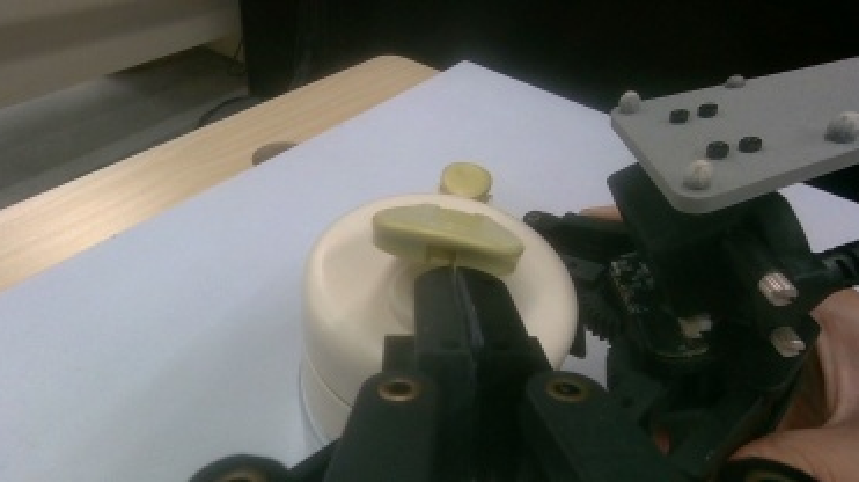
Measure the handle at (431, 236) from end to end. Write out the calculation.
Actual size ≈ 3.0 cm
Endpoints: (374, 230), (524, 247)
Size in the image = √((524 - 374)² + (247 - 230)²) = 151 px
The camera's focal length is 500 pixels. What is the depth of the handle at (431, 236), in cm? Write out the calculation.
Depth = focal length × actual size / size in the image = 500 × 3.0 / 151 = 9.9 cm
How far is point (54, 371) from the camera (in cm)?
23.3
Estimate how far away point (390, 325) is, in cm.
10.5
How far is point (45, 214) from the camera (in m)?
0.342
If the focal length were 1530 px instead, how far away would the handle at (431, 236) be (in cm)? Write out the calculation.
Depth = focal length × actual size / size in the image = 1530 × 3.0 / 151 = 30.4 cm
